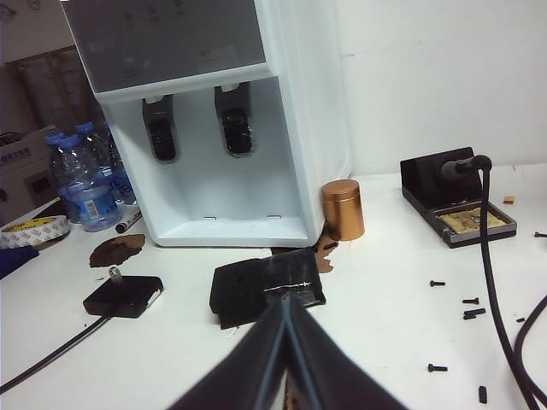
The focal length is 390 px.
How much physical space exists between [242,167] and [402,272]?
0.752 ft

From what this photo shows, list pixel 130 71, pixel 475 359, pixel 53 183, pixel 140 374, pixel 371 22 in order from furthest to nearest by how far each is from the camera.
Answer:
pixel 53 183, pixel 371 22, pixel 130 71, pixel 140 374, pixel 475 359

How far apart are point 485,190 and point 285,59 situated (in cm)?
21.8

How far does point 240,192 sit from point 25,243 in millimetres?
370

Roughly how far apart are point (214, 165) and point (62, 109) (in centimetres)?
163.5

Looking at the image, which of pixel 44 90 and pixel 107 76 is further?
pixel 44 90

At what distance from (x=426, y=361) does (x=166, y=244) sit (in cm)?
37.6

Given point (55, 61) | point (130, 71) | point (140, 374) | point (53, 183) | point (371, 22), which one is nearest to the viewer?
point (140, 374)

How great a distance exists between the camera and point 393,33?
54.8 cm

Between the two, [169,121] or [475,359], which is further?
[169,121]

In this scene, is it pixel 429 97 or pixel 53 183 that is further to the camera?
pixel 53 183

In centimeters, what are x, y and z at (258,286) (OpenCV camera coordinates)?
(-1.9, 7.9, 37.2)

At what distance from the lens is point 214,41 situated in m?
0.382

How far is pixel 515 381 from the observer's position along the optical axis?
10.21 inches

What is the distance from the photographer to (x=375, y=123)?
612 millimetres

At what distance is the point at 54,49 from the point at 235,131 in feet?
5.995

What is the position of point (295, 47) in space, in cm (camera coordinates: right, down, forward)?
(1.7, -16.2, 40.2)

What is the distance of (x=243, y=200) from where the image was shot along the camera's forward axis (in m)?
0.519

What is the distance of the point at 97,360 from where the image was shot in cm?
36.3

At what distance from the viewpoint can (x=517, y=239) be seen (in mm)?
401

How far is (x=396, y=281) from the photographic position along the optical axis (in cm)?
37.8

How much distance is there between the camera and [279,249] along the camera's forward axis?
47.9cm

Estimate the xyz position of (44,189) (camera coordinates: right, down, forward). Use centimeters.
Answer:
(-96.6, -6.1, 161.6)
